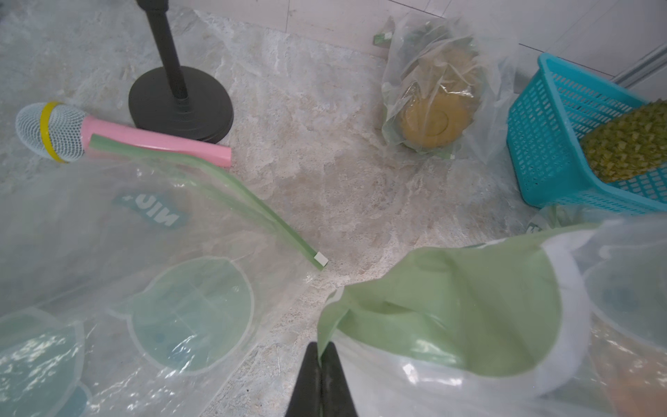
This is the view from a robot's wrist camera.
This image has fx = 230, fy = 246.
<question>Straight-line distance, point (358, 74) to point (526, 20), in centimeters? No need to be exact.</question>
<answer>About 33 centimeters</answer>
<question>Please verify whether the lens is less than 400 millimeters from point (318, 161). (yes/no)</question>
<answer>Yes</answer>
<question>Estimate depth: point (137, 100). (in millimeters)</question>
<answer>About 261 millimeters</answer>
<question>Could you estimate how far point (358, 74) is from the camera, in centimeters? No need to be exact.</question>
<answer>About 40 centimeters</answer>
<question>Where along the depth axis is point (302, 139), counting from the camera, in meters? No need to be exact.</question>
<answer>About 0.32 meters</answer>
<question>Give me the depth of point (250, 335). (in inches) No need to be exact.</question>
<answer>About 9 inches</answer>
